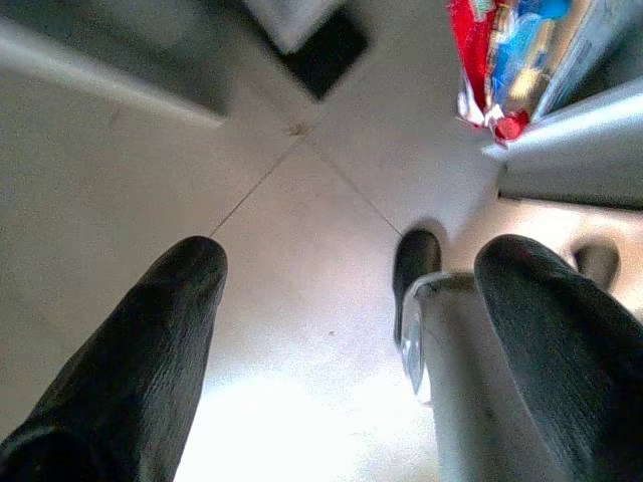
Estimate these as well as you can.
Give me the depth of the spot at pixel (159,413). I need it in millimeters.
64 mm
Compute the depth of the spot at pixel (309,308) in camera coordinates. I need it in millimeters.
662 mm
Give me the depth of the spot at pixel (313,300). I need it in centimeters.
65.9 cm
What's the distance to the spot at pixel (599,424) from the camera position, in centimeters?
6.2 cm
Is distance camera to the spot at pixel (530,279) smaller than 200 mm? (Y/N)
Y
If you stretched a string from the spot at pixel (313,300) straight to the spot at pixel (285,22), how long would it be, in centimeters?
40.2 cm
